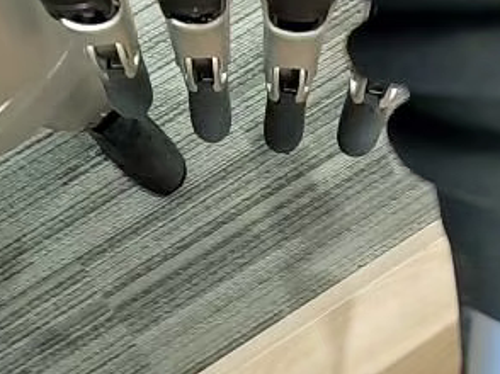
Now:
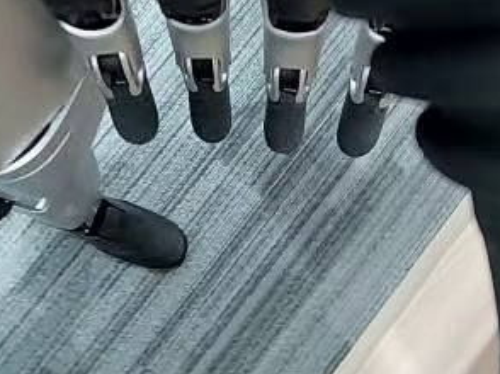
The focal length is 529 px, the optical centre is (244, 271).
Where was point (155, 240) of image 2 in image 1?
[133, 151]
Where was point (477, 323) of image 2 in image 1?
[400, 338]
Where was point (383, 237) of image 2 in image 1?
[350, 227]
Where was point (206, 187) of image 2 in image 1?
hidden
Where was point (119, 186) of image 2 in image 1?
hidden
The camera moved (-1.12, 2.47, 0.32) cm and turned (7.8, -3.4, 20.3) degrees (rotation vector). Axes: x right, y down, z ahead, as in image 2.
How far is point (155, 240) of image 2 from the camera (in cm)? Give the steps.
Match in image 1: (133, 151)
Lens distortion: small
With the camera's turn undone = (133, 151) rotated by (-7.8, 3.4, -20.3) degrees = (145, 263)
Parallax in y = 263 - 240 = 23 px
Pixels from centre = 263 - 271 = -8 px
Depth = (focal length * move down - pixels from centre * move ahead) / parallax = (529 * 2.47 - (-8) * 0.32) / 23 = (1306.63 - (-2.56)) / 23 = 1309.19 / 23 = 56.9 cm
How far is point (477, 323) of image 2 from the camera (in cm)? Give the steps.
Match in image 1: (400, 338)
Lens distortion: small
With the camera's turn undone = (400, 338) rotated by (-7.8, 3.4, -20.3) degrees = (465, 346)
Parallax in y = 346 - 323 = 23 px
Pixels from centre = 346 - 271 = 75 px
Depth = (focal length * move down - pixels from centre * move ahead) / parallax = (529 * 2.47 - 75 * 0.32) / 23 = (1306.63 - 24) / 23 = 1282.63 / 23 = 55.8 cm
